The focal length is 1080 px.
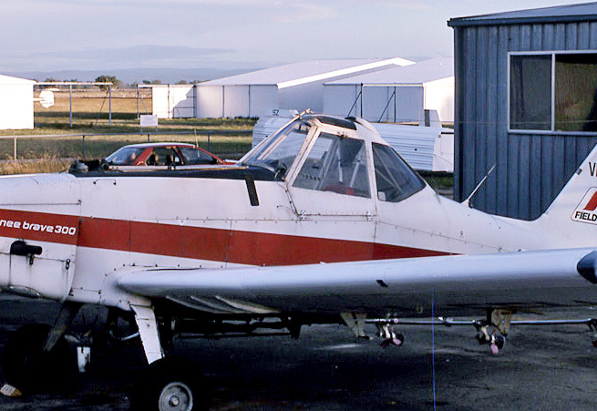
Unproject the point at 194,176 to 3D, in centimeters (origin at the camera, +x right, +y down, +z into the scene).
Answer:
(-77, -22, 803)

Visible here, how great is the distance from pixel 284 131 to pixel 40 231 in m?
2.09

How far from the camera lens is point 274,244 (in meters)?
8.13

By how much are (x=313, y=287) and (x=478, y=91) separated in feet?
30.3

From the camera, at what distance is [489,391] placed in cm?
868

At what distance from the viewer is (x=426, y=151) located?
3245 centimetres

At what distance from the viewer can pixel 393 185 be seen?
28.5 ft

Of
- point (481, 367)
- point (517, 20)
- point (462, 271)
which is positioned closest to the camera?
point (462, 271)

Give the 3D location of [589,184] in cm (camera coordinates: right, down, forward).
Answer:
(269, -19, 1003)

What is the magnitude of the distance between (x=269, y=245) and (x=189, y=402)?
1402 millimetres

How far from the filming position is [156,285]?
24.5ft

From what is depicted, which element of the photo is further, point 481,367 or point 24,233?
point 481,367

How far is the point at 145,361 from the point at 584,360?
13.1 ft

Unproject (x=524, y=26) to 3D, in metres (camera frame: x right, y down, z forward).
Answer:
(3.12, -2.46, 14.96)

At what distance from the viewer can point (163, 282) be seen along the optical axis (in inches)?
294

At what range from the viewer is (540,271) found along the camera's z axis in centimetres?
582

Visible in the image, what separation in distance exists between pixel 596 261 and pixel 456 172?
10386 mm

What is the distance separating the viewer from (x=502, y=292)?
6.31 m

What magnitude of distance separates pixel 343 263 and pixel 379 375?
8.00ft

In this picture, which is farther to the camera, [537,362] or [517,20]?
[517,20]

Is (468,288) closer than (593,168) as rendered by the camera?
Yes

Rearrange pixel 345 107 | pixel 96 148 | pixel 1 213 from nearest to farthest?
pixel 1 213 < pixel 96 148 < pixel 345 107

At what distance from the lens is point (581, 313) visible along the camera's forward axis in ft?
39.1
